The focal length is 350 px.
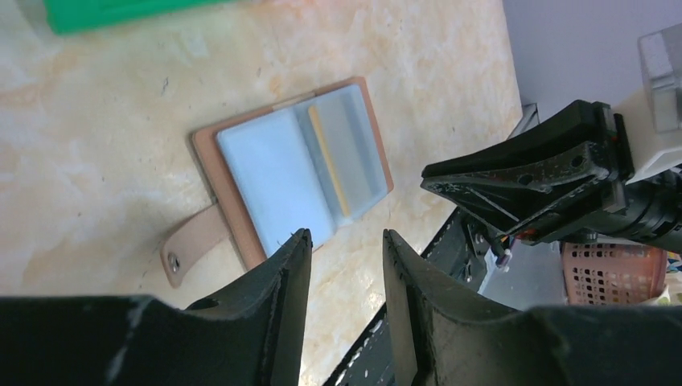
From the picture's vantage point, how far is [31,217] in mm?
142

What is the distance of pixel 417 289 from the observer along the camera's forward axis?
8.4 cm

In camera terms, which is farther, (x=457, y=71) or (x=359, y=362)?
(x=457, y=71)

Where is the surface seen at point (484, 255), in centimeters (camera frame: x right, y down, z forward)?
(18.7, 8.5, 47.0)

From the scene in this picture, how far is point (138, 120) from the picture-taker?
0.172 meters

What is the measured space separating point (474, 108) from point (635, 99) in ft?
0.910

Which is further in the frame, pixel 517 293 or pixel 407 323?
pixel 517 293

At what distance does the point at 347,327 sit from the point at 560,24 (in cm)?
63.6

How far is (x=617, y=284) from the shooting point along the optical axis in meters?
0.723

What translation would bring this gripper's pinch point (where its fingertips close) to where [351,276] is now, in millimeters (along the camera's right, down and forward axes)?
(4, 49, 137)

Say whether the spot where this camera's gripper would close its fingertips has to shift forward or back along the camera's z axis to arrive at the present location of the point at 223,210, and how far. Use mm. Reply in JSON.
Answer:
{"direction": "forward", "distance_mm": 51}

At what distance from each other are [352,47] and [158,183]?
7.58 inches

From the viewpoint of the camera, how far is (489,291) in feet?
1.599

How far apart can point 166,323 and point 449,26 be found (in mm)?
472

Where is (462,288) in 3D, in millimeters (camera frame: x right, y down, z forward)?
(29, 24, 87)

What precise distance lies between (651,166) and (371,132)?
182 millimetres

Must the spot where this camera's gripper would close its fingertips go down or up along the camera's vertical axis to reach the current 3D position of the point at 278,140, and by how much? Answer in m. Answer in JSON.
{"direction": "up", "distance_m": 0.053}

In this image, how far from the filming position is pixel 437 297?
78 mm

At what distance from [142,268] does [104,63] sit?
0.328 feet

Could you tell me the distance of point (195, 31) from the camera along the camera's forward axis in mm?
193

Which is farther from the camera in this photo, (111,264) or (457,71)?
(457,71)

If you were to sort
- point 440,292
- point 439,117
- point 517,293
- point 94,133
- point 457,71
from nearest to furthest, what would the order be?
1. point 440,292
2. point 94,133
3. point 439,117
4. point 457,71
5. point 517,293

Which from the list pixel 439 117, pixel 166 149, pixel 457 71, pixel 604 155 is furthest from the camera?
pixel 457 71

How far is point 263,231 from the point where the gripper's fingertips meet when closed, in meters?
0.080

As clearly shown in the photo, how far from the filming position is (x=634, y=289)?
0.700 m

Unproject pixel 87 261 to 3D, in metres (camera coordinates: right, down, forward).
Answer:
(-0.117, 0.031, 0.155)

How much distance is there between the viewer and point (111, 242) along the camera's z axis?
0.162 m
